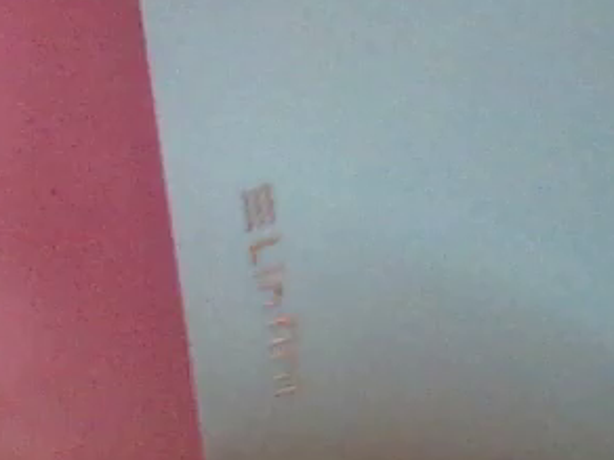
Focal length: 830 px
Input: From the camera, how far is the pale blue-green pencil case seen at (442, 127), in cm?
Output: Its depth is about 10.5 centimetres.
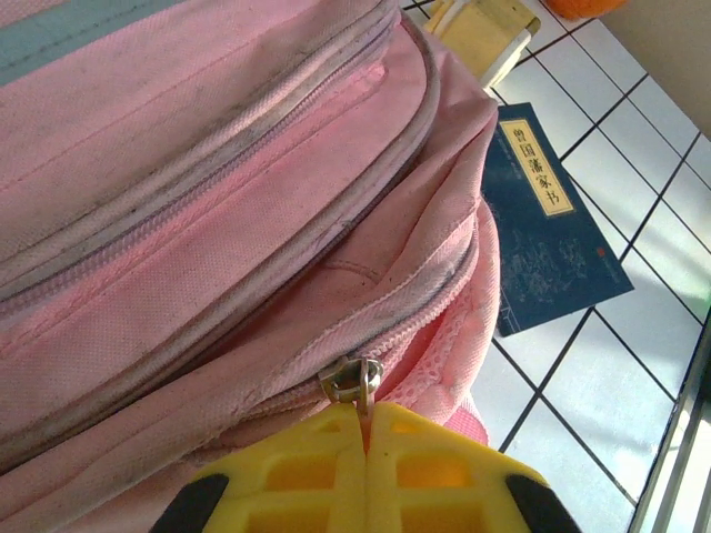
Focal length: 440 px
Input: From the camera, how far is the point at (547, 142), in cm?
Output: Its depth is about 38.3 centimetres.
